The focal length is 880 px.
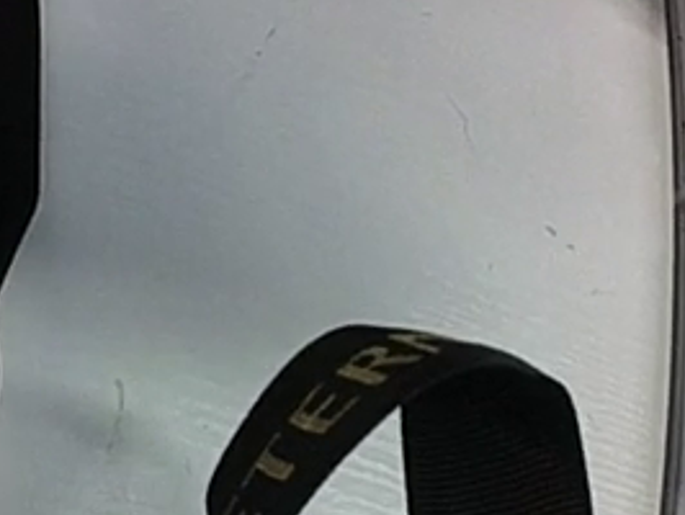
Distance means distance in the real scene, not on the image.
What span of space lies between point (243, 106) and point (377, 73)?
4.3cm

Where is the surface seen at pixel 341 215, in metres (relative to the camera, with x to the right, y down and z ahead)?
(0.000, -0.011, 0.220)

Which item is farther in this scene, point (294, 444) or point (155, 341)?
point (155, 341)

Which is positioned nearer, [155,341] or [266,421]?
[266,421]

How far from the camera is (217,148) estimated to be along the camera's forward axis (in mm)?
213

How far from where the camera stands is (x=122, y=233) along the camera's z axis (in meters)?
0.195

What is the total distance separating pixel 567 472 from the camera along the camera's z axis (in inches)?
4.31

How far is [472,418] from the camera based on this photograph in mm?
112

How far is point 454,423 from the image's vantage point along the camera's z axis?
11.3 cm

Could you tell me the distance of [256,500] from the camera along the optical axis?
0.097 m

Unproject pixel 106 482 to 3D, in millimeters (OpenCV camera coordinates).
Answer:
(-49, 47, 173)

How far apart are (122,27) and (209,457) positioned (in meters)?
0.111

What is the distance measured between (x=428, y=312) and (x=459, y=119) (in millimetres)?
61

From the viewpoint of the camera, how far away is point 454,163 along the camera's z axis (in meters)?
0.241

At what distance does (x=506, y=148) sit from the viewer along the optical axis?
251 millimetres

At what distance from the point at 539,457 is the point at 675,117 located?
21.5 centimetres

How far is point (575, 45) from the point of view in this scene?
0.927ft

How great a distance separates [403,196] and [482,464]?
12.6 centimetres

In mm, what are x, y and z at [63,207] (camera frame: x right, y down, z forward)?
(-63, -12, 192)

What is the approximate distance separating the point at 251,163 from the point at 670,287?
13.5 cm
